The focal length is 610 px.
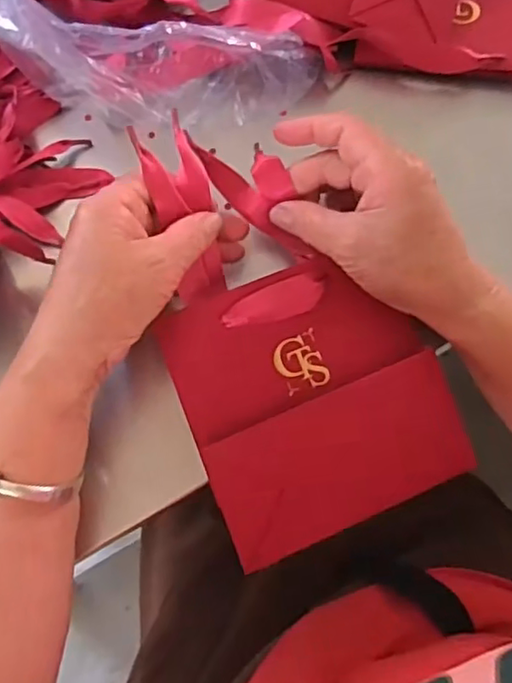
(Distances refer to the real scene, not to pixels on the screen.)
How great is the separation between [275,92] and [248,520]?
273 mm

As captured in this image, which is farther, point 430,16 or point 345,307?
point 430,16

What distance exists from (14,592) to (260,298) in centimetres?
18.0

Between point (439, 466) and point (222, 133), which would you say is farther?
point (222, 133)

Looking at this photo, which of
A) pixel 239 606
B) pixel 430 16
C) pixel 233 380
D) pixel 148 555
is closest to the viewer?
pixel 233 380

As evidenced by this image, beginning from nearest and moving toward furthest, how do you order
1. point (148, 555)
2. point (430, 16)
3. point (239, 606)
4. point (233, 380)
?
1. point (233, 380)
2. point (430, 16)
3. point (239, 606)
4. point (148, 555)

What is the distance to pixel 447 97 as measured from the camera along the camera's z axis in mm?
422

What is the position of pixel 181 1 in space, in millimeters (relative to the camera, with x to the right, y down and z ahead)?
(-53, -241, 390)

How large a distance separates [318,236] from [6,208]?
0.20 meters

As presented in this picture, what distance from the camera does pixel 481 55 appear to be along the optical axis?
15.51 inches

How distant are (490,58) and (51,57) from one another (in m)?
0.29

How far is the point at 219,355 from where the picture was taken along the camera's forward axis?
0.34 m

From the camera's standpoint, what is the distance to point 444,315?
12.64 inches

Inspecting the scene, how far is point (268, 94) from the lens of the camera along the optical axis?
40.2cm

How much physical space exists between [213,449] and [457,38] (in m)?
0.32

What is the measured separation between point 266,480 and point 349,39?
0.29 meters

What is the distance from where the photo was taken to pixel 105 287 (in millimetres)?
278

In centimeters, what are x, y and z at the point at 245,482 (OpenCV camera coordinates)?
(-0.7, 7.1, 34.3)

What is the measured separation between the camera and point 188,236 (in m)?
0.31

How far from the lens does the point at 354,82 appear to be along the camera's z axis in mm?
417

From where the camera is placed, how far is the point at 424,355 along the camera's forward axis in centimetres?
35.3

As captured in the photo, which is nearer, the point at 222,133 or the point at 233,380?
the point at 233,380

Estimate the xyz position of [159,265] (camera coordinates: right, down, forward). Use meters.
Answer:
(-0.047, -0.038, 0.287)
